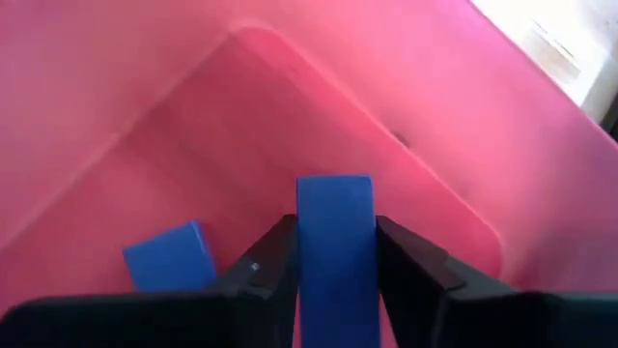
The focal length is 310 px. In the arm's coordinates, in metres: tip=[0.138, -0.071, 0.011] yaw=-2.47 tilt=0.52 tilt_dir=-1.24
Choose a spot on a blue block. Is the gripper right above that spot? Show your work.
Blue block: at (170, 264)
Where the gripper would land: (345, 227)
Offset right in the picture ≈ -0.058 m
Offset up in the picture ≈ -0.012 m
Picture right, in the arm's axes = (cos(yaw), sin(yaw)) = (cos(-2.47), sin(-2.47)) = (-0.783, -0.622)
Picture up, in the arm's axes = (-sin(yaw), cos(yaw)) = (0.622, -0.783)
Move = offset right × picture right + offset up × picture up = -0.058 × (-0.783, -0.622) + (-0.012) × (0.622, -0.783) = (0.038, 0.045) m
Target = tip + move = (0.138, -0.071) + (0.038, 0.045) = (0.176, -0.026) m
Length of the move = √(0.038² + 0.045²) = 0.059 m
Lined up (within 0.02 m)? 0.059 ≥ 0.02, so no
